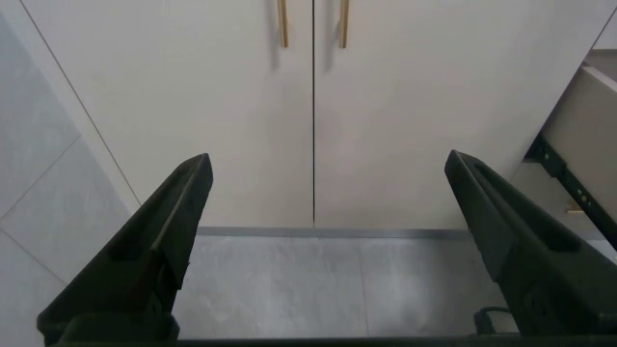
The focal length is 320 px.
Query: Depth check: is pixel column 154, row 24 in front of the cabinet doors at column 313, row 106 from the camera's point of view? True or false?
Result: True
Query: how far is it pixel column 408, row 50 to the cabinet doors at column 313, row 106
Result: Around 17.2 centimetres
Query: I want the one farther from the camera, pixel column 497, row 29 or pixel column 217, row 197.
Result: Pixel column 217, row 197
